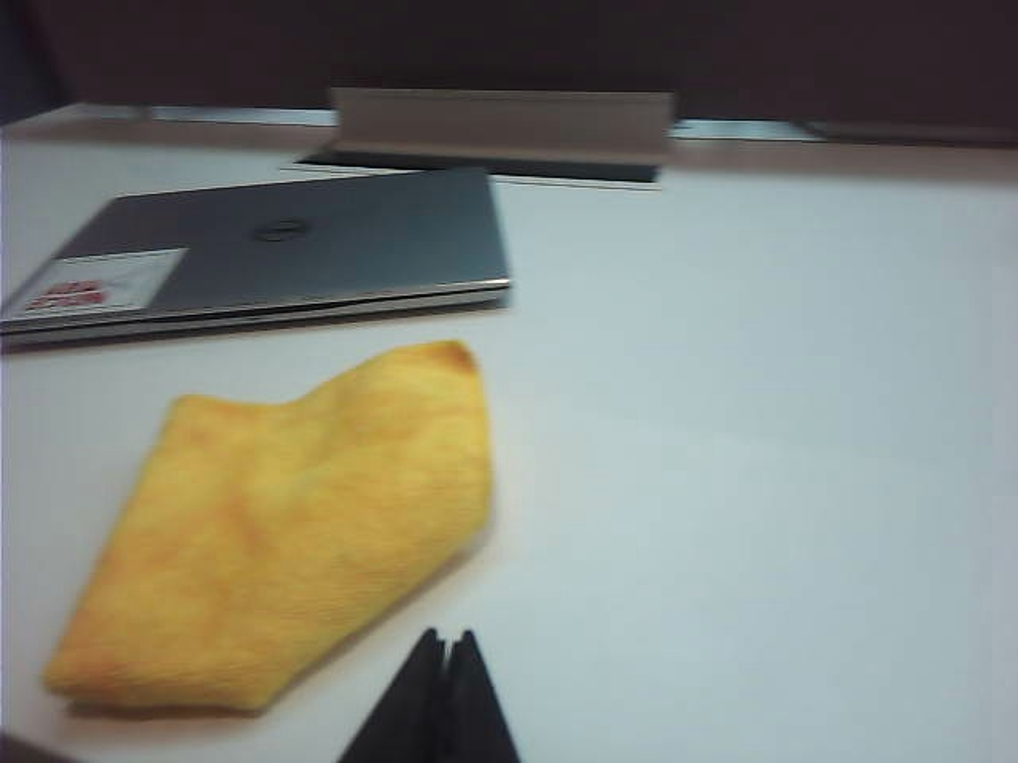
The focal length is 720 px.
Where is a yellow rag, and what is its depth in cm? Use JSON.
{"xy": [277, 523], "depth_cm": 26.7}
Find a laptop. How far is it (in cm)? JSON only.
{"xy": [239, 255], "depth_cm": 50.4}
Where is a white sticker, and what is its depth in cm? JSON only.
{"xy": [118, 282], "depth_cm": 47.7}
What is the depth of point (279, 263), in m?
0.488
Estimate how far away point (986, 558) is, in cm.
27.1
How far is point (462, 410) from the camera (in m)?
0.299
